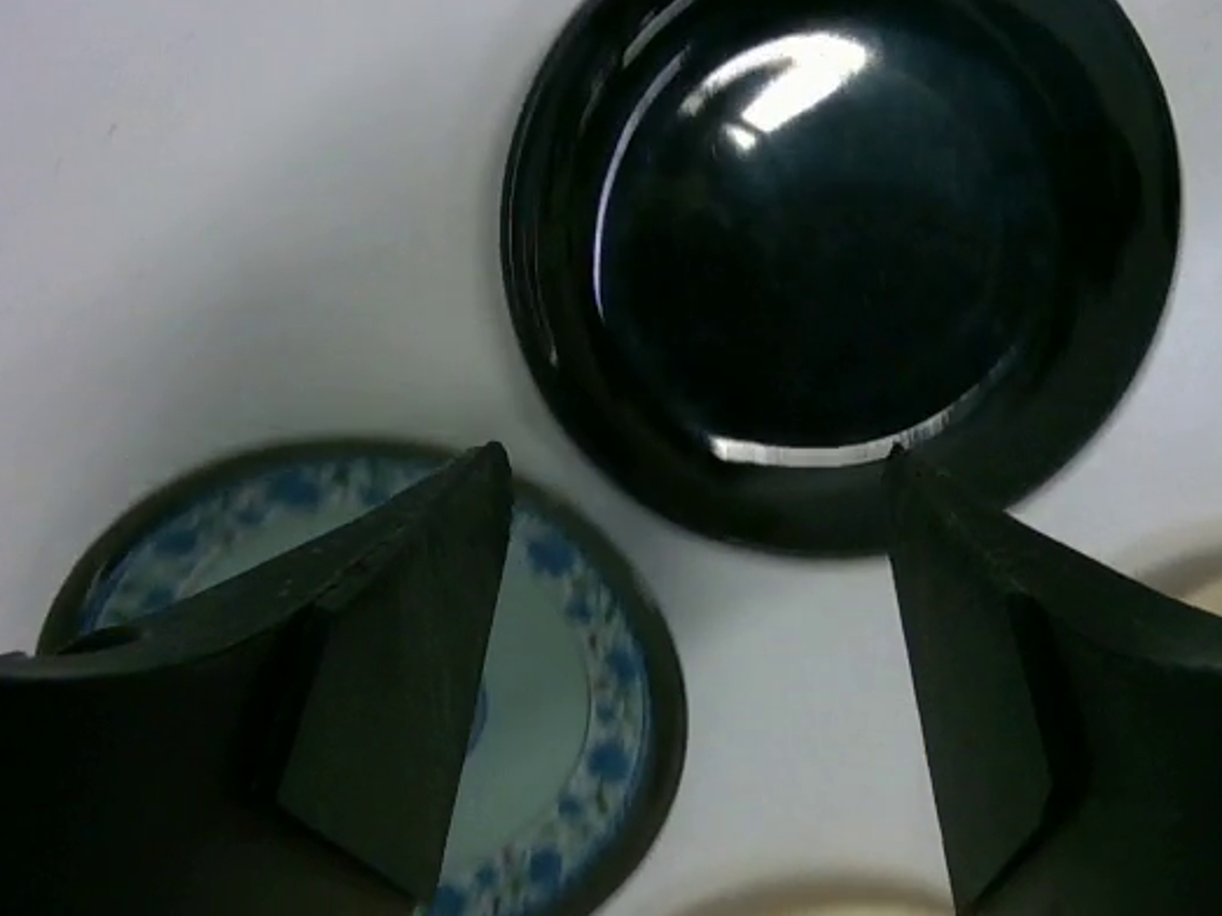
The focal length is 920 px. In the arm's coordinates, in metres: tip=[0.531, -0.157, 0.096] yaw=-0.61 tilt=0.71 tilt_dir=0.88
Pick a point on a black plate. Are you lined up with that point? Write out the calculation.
Black plate: at (844, 181)
Spot straight below the gripper: (687, 385)
Error right in the picture ≈ 0.036 m
Error up in the picture ≈ 0.047 m
Picture right, in the arm's axes = (cos(yaw), sin(yaw)) = (cos(-0.61), sin(-0.61)) = (0.820, -0.573)
Picture up, in the arm's axes = (-sin(yaw), cos(yaw)) = (0.573, 0.820)
Move = error right × picture right + error up × picture up = 0.036 × (0.820, -0.573) + 0.047 × (0.573, 0.820) = (0.056, 0.018) m
New position = tip + move = (0.531, -0.157) + (0.056, 0.018) = (0.587, -0.139) m
Distance to move = √(0.056² + 0.018²) = 0.059 m
Lined up (within 0.02 m)? 0.059 ≥ 0.02, so no
